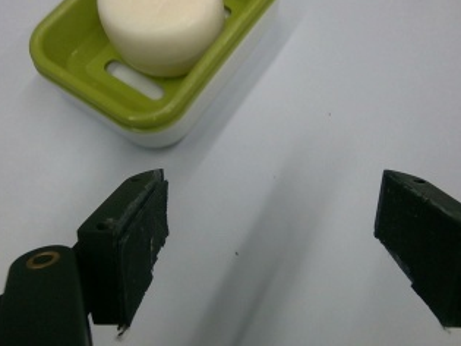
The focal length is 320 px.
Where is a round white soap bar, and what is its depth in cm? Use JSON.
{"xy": [163, 27], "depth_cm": 15.6}
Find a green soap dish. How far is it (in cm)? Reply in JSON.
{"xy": [154, 115], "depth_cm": 14.9}
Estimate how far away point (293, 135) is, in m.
0.189
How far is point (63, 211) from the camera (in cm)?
17.1
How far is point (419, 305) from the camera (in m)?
0.160
